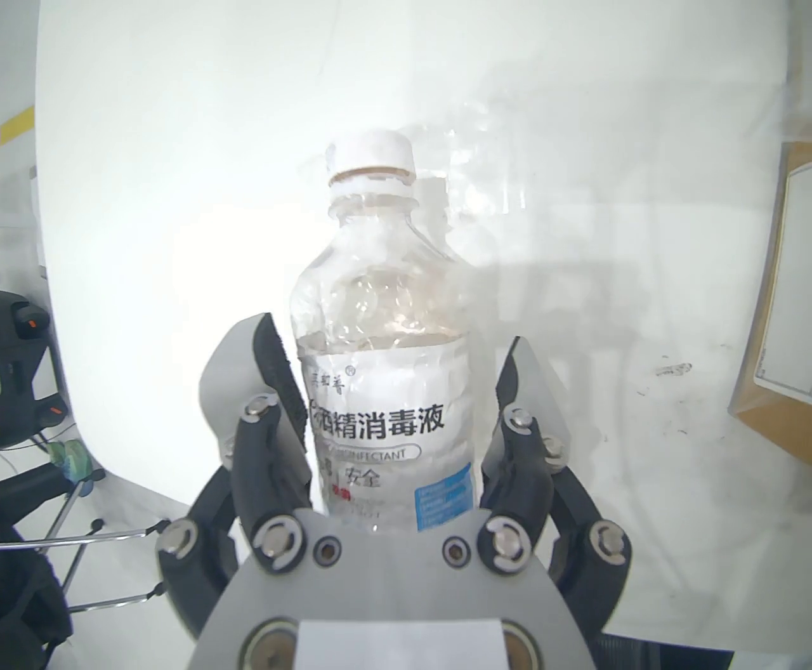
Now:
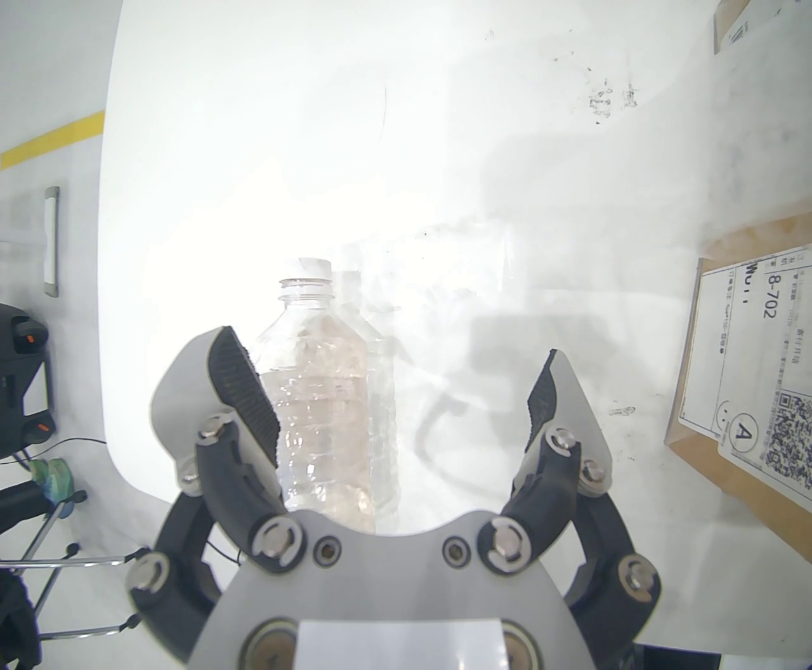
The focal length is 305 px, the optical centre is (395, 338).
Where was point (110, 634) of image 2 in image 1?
[139, 602]
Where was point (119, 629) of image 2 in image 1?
[146, 597]
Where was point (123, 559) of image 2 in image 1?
[145, 532]
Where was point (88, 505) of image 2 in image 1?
[107, 483]
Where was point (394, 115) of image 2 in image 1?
out of view
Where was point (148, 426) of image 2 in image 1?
[111, 406]
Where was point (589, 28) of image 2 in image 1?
out of view
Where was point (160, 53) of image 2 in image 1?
out of view
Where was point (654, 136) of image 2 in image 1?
out of view
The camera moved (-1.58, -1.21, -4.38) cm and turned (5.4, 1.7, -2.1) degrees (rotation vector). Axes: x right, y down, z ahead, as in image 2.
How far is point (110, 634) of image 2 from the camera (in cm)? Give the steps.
Same point in image 1: (139, 602)
Lens distortion: too large to triangulate
Estimated depth: about 142.1 cm
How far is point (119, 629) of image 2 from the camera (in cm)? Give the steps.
Same point in image 1: (146, 597)
Lens distortion: too large to triangulate
Estimated depth: about 129.8 cm
